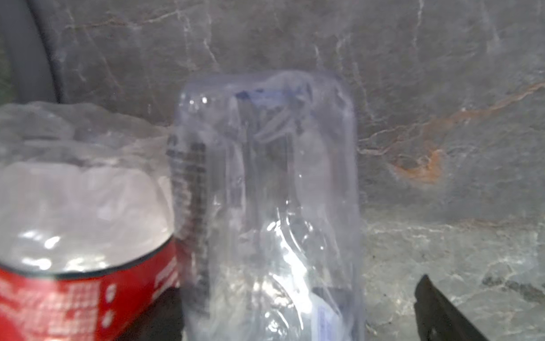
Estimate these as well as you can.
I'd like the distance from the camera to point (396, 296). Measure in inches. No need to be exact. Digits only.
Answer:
5
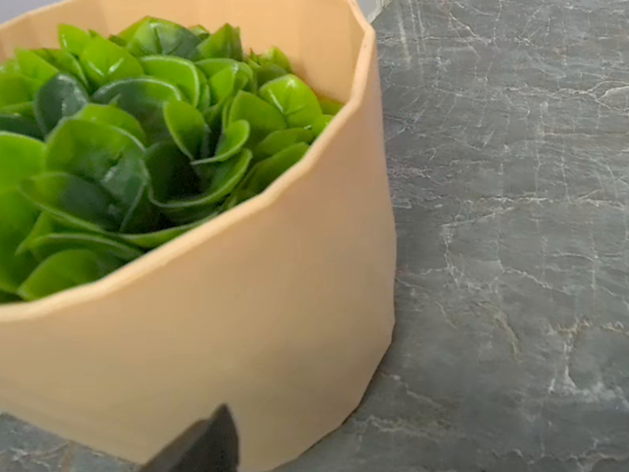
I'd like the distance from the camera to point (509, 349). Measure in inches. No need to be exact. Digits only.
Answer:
8
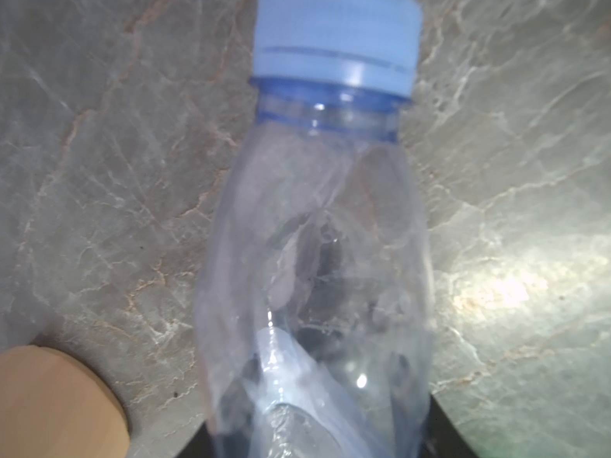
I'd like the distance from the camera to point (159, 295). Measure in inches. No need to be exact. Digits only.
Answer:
6
